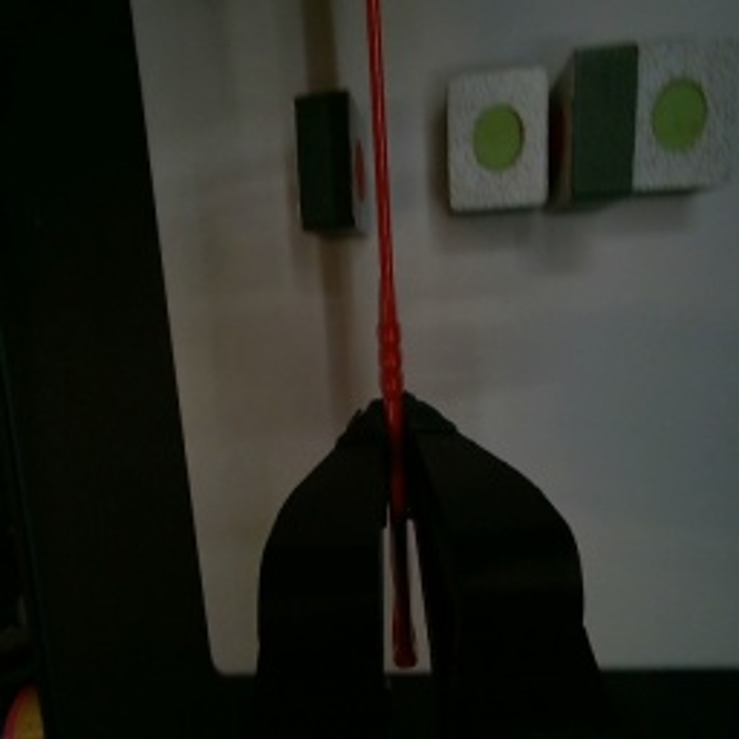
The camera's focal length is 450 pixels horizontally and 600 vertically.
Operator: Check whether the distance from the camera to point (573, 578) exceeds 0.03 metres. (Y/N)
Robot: Y
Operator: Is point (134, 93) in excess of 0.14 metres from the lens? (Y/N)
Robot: Y
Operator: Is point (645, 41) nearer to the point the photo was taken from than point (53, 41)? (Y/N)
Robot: Y
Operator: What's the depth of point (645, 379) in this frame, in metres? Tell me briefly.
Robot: It's about 0.192 metres away.
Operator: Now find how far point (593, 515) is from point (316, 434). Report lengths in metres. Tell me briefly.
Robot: 0.129 metres
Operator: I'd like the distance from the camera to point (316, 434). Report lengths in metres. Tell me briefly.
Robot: It's 0.216 metres away.
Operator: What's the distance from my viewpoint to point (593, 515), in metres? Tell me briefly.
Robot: It's 0.201 metres away.
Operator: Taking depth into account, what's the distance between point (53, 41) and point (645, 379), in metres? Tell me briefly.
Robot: It comes to 0.301 metres.
